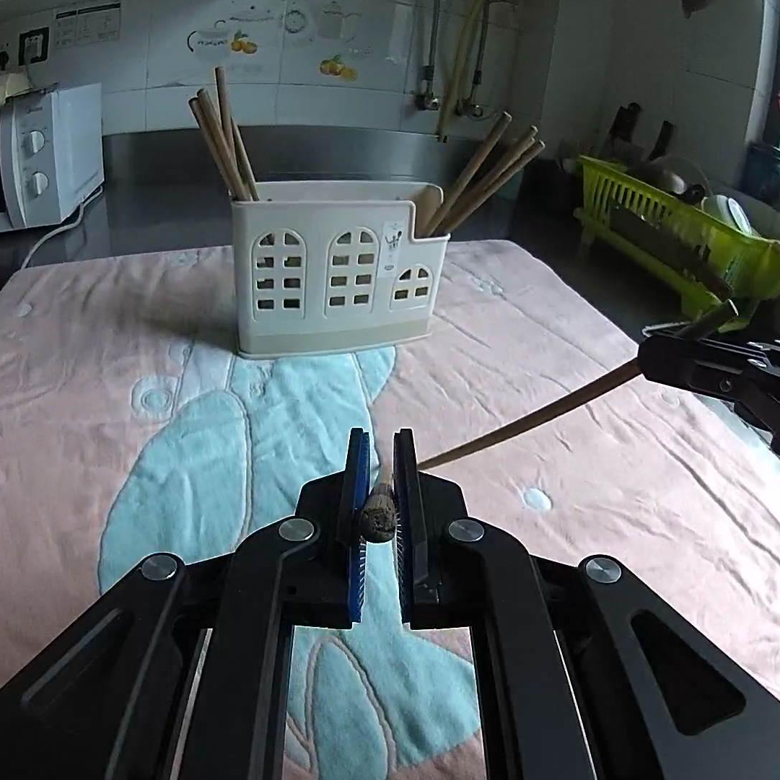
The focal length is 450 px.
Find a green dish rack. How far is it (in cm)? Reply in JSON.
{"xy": [754, 268], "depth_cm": 59.0}
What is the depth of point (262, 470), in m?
0.29
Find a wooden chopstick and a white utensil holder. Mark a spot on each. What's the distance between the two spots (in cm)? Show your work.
Wooden chopstick: at (514, 161), depth ≈ 35.0 cm
White utensil holder: at (333, 271), depth ≈ 37.0 cm
Offset across the image ≈ 18.0 cm
Depth offset = 37.0 - 35.0 = 2.0 cm
Total distance = sqrt(offset across the image^2 + depth offset^2) = sqrt(18.0^2 + 2.0^2) = 18.1 cm
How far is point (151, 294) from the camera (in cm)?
45.8
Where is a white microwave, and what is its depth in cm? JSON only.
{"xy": [16, 164], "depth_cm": 52.9}
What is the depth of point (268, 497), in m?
0.27
